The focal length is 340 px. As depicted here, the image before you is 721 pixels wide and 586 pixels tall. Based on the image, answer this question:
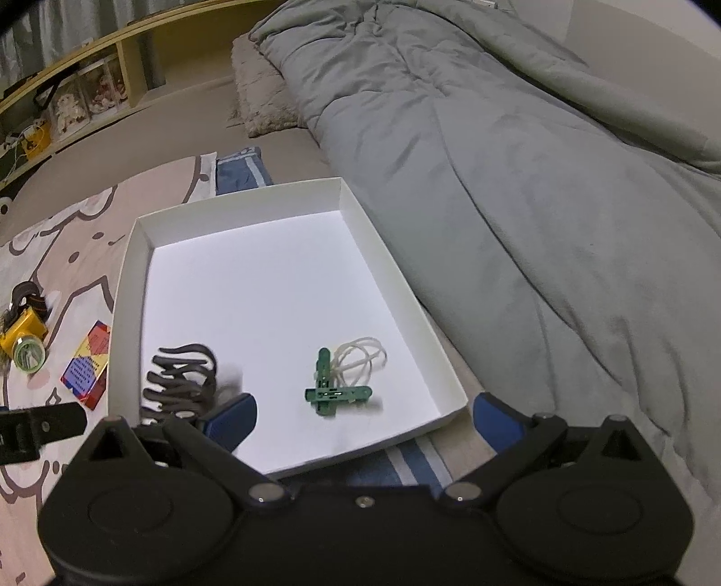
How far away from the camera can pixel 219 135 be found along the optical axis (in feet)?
1.99

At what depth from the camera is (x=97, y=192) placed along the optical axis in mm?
477

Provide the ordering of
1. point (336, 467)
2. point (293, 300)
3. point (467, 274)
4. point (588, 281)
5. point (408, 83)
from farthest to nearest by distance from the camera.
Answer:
point (408, 83) > point (293, 300) > point (467, 274) > point (336, 467) > point (588, 281)

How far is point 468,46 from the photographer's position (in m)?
0.47

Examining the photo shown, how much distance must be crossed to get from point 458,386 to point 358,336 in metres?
0.11

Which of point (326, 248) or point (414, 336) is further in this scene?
point (326, 248)

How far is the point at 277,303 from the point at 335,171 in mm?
241

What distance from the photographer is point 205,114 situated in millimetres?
670

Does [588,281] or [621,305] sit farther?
[588,281]

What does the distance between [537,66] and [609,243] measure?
0.41m

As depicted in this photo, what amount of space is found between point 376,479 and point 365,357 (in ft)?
0.36

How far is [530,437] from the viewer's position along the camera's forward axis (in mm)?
73

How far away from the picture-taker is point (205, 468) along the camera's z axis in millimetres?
61

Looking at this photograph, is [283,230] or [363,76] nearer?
[283,230]

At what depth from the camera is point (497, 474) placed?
2.35 inches

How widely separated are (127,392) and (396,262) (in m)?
0.29

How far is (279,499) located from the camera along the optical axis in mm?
53

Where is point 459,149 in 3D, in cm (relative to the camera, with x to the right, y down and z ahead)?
(9.6, -17.1, 31.4)

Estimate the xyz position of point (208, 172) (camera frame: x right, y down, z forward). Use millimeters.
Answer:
(-256, -224, 459)

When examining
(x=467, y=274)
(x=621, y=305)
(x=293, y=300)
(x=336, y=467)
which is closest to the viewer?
(x=621, y=305)

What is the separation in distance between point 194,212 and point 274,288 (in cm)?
14.8

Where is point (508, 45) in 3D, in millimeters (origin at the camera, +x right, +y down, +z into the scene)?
(244, -466, 408)

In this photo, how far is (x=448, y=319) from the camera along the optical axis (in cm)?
29.6
